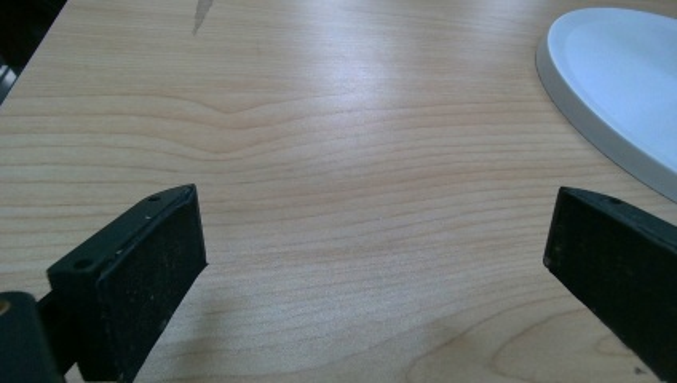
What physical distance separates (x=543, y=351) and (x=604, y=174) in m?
0.103

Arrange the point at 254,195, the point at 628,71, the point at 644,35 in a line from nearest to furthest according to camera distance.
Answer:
1. the point at 254,195
2. the point at 628,71
3. the point at 644,35

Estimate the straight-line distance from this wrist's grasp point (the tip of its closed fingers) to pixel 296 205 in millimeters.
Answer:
33

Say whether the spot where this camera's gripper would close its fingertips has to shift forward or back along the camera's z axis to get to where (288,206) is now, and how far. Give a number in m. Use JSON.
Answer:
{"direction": "forward", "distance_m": 0.020}

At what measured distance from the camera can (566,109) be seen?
0.190 meters

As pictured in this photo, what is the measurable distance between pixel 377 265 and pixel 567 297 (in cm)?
7.0

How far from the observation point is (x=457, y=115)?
0.584ft

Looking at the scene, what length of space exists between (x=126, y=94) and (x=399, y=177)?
0.128m

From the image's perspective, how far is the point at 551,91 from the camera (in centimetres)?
20.0

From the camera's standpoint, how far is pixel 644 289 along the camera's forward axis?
6.5 centimetres

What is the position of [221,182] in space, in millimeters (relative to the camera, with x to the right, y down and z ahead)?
(-46, -3, 134)

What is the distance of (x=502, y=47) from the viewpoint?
0.228 m

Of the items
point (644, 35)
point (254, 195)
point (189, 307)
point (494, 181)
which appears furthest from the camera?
point (644, 35)

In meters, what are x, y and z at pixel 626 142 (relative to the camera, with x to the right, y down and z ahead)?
(0.140, -0.024, 0.166)

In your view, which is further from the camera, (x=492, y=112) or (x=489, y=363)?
(x=492, y=112)

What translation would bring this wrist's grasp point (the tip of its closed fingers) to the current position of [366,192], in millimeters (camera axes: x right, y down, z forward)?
(1, -2, 29)

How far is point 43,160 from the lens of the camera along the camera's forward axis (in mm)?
130

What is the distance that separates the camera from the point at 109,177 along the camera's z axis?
0.129m

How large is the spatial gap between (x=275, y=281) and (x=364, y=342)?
1.34 inches

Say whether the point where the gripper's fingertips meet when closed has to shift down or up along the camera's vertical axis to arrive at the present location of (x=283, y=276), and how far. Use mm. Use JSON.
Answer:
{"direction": "down", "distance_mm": 26}

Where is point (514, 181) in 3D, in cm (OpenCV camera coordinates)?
(7.9, -0.5, 15.5)

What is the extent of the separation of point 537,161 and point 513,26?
0.138 m

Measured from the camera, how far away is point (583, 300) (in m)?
0.080

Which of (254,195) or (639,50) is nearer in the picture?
(254,195)

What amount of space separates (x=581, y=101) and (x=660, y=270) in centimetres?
15.2

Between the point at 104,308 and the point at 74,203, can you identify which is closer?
the point at 104,308

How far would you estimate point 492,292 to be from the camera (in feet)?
0.398
